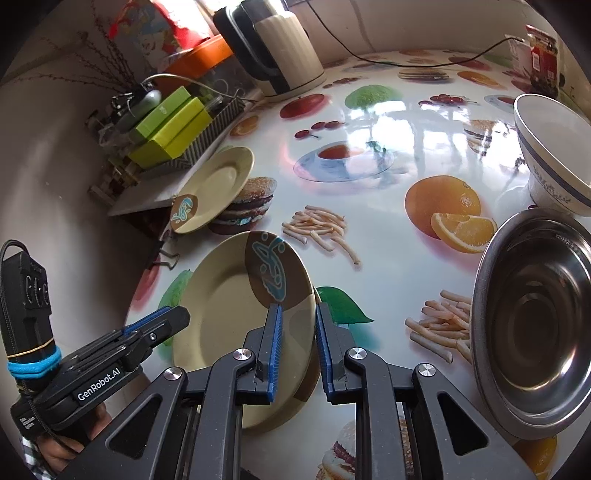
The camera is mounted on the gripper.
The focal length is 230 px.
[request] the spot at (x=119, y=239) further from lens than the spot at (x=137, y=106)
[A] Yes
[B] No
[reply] A
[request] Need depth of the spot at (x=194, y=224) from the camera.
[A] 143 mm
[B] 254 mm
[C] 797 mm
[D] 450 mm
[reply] B
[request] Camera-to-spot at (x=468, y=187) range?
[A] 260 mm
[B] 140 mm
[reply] B
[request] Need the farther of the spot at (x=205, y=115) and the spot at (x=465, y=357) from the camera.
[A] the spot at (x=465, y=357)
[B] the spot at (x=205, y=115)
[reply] B
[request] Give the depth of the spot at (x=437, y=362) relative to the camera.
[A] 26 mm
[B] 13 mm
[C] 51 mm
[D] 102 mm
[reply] D
